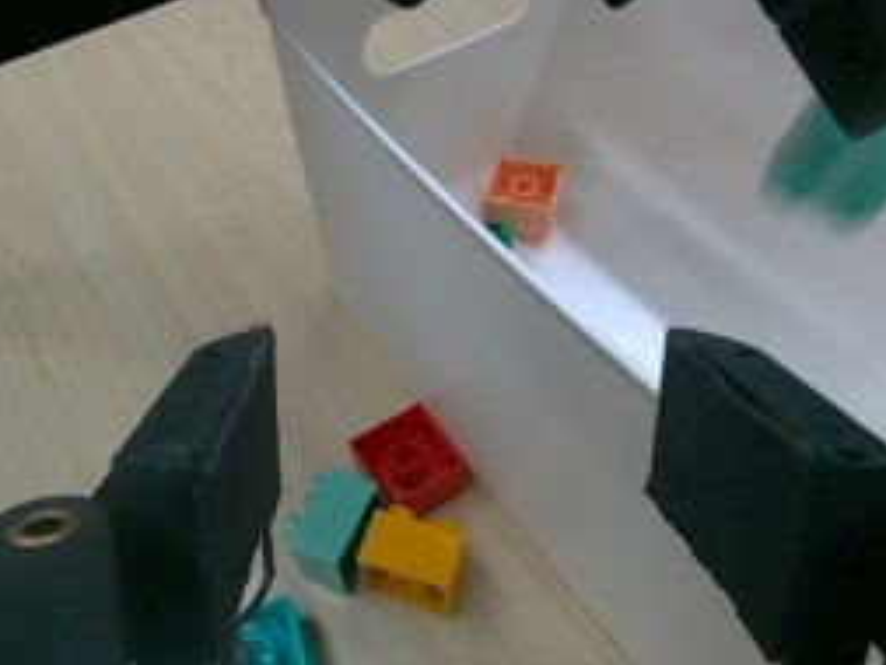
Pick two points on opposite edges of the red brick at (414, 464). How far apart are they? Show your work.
Real size ≈ 3.6 cm
Edge pixels: (385, 421), (439, 502)
Size in pixels = sqrt((439 - 385)^2 + (502 - 421)^2) = 97 px
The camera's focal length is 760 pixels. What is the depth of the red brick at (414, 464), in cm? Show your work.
Distance from the camera = focal length * real size / size in pixels = 760 * 3.6 / 97 = 28.2 cm
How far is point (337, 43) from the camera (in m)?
0.280
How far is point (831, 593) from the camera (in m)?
0.068
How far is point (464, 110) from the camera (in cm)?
34.1
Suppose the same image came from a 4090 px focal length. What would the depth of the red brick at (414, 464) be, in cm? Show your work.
Distance from the camera = focal length * real size / size in pixels = 4090 * 3.6 / 97 = 151.8 cm
